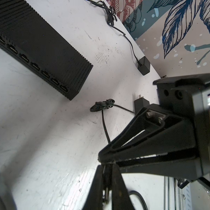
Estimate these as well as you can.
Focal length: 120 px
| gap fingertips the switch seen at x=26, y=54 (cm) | 15 |
